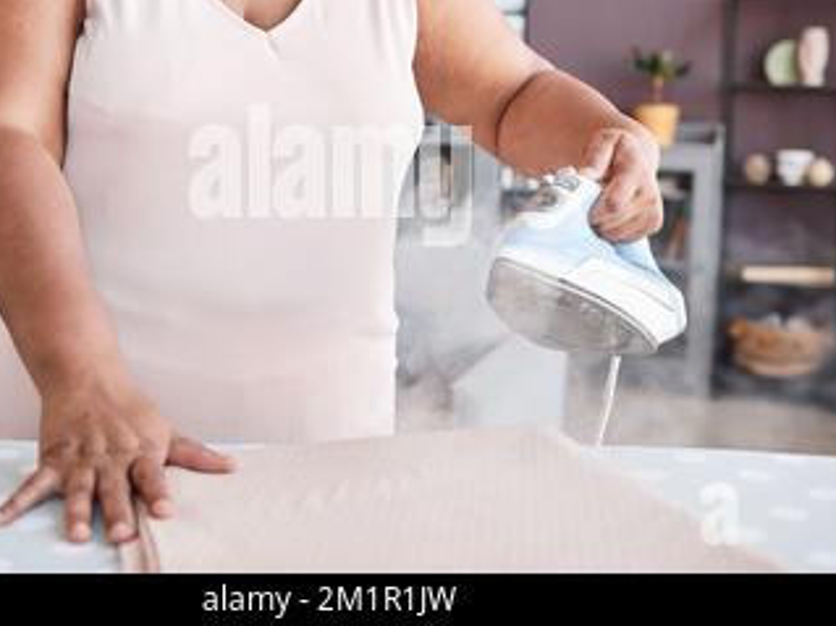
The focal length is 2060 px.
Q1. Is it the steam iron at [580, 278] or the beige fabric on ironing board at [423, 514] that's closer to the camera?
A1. the beige fabric on ironing board

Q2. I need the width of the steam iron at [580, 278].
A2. 0.4 ft

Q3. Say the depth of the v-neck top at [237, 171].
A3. 6.5 ft

